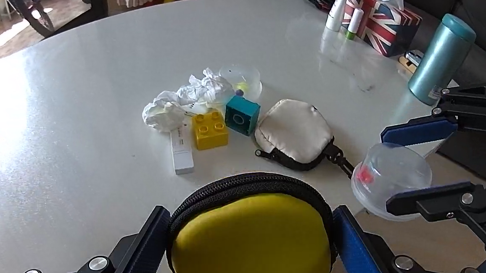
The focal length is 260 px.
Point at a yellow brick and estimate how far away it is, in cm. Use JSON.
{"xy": [209, 132], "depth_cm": 25.0}
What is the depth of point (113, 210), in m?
0.20
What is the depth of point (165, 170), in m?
0.24
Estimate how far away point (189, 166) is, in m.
0.23
